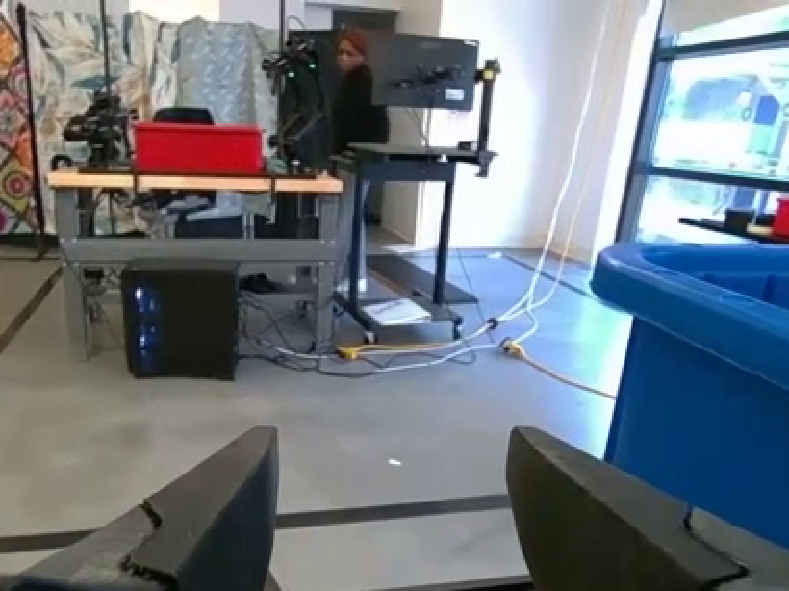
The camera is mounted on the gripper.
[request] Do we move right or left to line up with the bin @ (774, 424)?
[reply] Pretty sure it's right.
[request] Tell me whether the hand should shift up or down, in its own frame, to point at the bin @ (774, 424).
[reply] Move down.
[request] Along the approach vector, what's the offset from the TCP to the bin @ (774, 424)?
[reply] 6.4 centimetres along the approach axis.
